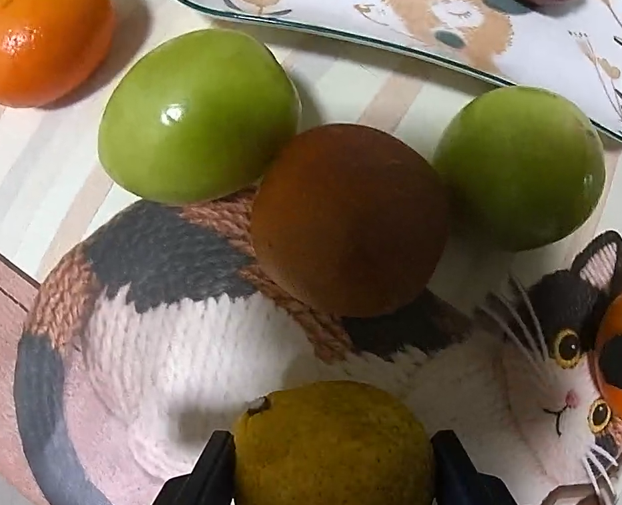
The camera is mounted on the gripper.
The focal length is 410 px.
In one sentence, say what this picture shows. Several round fruits sit on and around a decorated mat, with a dark gripper at the bottom edge.
how far is the small orange @ (x=41, y=44) from point (x=168, y=159) in real life
Measure in mm. 78 mm.
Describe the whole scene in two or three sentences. Fruits in green, brown, orange and dull yellow are spread over a pale surface and a mat. Part of a decorated tray or plate shows along the top edge. Dark gripper fingers are on either side of the yellowish fruit at the bottom.
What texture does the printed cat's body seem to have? A knitted, woolly texture
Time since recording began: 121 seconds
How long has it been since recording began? 121 seconds
